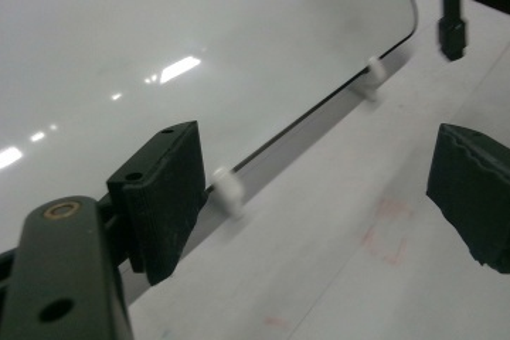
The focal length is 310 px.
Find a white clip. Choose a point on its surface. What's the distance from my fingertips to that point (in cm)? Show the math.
Where the fingertips would meet: pixel (312, 156), depth ≈ 10.8 cm
White clip: pixel (228, 187), depth ≈ 17.6 cm
Ahead = object depth − fingertip depth = 17.6 − 10.8 = 6.8 cm
Right of the fingertips ≈ -4.5 cm
Down from the fingertips ≈ 1.5 cm
Distance = √(ahead² + right² + down²) = √(6.8² + (-4.5)² + 1.5²) = 8.3 cm
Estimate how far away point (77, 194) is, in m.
0.14
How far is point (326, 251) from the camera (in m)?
0.20
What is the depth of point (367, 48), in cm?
26.8
